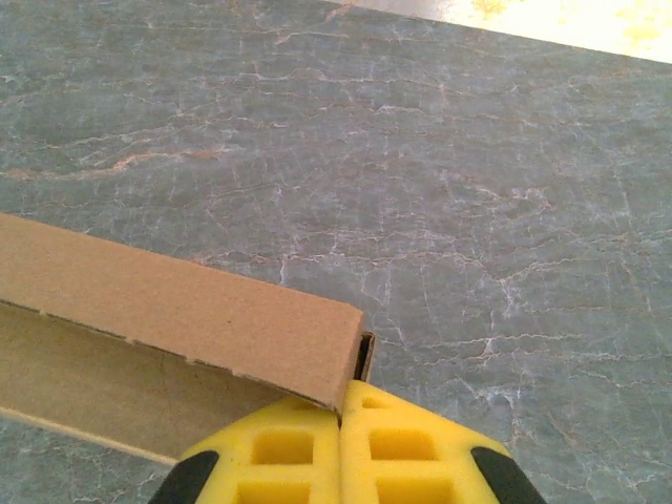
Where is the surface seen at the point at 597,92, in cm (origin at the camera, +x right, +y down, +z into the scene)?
(23.8, -14.4, 37.6)

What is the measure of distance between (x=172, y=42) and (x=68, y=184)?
0.186m

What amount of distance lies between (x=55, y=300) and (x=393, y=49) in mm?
391

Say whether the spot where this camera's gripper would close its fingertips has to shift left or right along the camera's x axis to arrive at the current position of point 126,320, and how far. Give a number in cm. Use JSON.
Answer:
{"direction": "left", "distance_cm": 4.8}

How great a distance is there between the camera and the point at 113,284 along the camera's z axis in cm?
9.9

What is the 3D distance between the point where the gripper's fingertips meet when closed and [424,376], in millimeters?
157

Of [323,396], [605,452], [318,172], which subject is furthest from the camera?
[318,172]

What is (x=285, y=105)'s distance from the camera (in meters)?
0.356

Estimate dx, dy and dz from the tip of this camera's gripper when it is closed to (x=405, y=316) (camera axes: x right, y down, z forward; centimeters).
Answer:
(4.1, 0.7, 16.3)

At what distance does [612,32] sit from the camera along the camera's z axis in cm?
39.5

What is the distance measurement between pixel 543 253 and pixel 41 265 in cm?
28.1

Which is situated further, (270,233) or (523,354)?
(270,233)

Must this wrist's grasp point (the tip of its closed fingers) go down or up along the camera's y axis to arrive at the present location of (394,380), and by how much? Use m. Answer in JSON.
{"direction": "down", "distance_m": 0.041}

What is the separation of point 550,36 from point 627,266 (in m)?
0.265

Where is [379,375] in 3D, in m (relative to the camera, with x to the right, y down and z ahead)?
(0.023, 0.073, 0.237)

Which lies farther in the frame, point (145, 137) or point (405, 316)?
point (145, 137)

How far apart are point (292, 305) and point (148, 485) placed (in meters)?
0.176

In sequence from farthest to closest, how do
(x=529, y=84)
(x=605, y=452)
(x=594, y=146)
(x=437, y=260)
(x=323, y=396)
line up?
1. (x=529, y=84)
2. (x=594, y=146)
3. (x=437, y=260)
4. (x=605, y=452)
5. (x=323, y=396)

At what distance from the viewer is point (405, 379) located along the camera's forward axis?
0.236 meters

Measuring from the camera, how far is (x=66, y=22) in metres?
0.416

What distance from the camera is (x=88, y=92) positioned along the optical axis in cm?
36.0

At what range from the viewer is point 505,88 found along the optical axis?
0.375m

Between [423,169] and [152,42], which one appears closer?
[423,169]

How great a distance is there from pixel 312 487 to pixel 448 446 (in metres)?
0.023

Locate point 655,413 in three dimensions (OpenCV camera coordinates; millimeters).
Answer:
(178, 93, 229)

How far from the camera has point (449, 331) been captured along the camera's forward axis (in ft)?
0.827

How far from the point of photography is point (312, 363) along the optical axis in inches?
3.23
